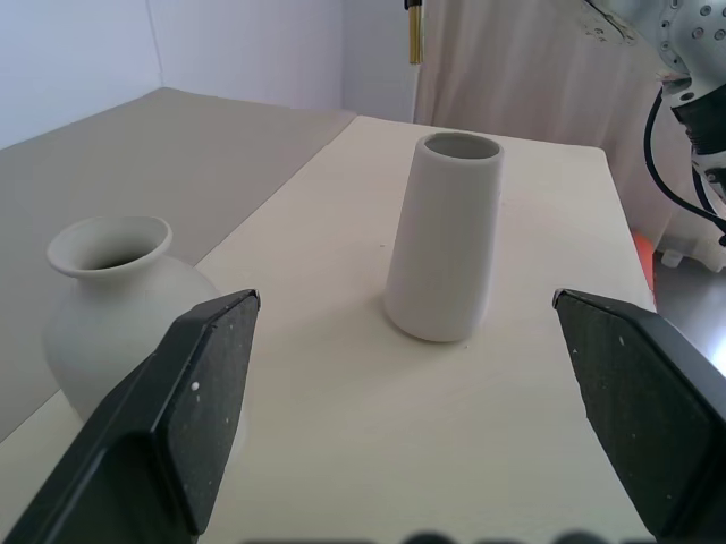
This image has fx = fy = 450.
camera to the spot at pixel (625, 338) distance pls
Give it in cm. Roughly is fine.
8cm.
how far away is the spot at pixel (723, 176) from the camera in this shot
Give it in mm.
319mm.
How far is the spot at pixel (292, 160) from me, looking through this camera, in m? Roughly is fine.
0.60m.
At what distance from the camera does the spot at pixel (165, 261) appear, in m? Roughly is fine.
0.20m.
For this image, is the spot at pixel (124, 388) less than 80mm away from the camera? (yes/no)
Yes.
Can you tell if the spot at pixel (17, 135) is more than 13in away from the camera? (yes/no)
Yes.
